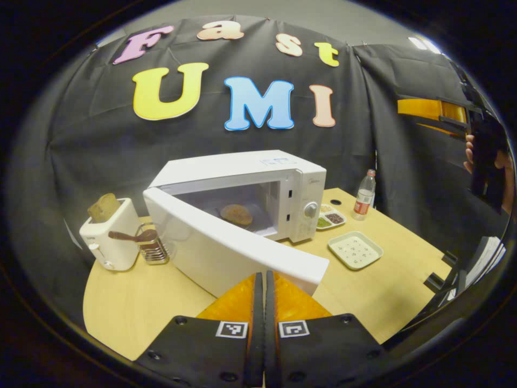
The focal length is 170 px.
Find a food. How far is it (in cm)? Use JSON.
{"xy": [236, 214], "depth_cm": 57.4}
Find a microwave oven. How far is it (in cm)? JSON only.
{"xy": [264, 178], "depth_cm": 40.1}
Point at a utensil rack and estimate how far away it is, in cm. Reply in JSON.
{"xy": [153, 248], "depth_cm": 39.5}
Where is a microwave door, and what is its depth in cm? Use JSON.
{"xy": [225, 244], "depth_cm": 16.6}
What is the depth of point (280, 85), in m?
0.696
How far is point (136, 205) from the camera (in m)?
0.632
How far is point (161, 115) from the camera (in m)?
0.539
